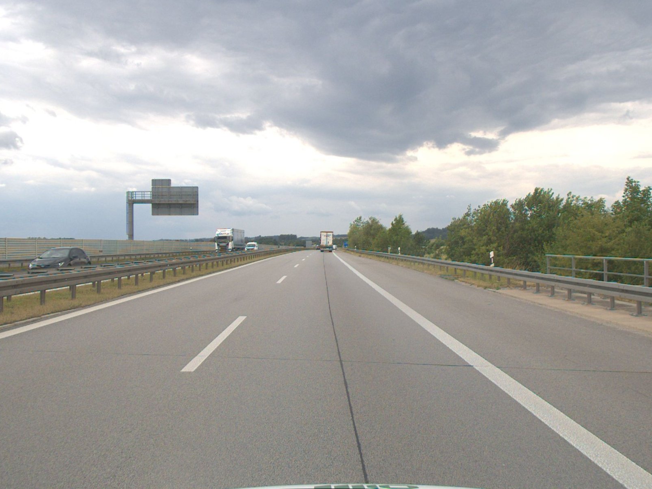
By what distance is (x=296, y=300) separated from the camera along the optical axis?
57.7 ft

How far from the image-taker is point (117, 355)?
876cm

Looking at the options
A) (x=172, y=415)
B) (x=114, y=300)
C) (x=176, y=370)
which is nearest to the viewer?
(x=172, y=415)

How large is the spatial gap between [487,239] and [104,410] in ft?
127

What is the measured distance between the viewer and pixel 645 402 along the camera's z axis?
6.55 metres

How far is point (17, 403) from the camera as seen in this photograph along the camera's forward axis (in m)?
6.23

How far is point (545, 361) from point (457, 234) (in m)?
35.3

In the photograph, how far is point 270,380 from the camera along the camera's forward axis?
7.30 meters

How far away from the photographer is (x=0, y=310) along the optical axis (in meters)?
13.7

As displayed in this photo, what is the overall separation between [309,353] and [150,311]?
254 inches

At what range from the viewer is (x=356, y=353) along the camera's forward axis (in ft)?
30.3

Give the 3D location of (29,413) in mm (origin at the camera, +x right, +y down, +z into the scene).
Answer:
(-2615, 1427, 5845)

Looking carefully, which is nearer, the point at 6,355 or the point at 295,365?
the point at 295,365

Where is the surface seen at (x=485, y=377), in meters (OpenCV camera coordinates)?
(1.86, 1.49, 7.69)

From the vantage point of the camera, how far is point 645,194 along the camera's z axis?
30131mm

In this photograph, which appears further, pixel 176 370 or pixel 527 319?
pixel 527 319

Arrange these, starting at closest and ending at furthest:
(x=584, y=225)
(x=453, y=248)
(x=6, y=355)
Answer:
1. (x=6, y=355)
2. (x=584, y=225)
3. (x=453, y=248)

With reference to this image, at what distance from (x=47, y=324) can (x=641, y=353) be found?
9.84m

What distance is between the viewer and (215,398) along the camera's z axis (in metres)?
6.44

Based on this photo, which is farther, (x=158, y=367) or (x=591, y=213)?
(x=591, y=213)

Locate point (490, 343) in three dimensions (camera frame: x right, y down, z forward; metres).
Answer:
(2.59, 1.49, 10.38)

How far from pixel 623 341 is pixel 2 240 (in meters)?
47.0

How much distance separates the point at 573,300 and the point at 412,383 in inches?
468
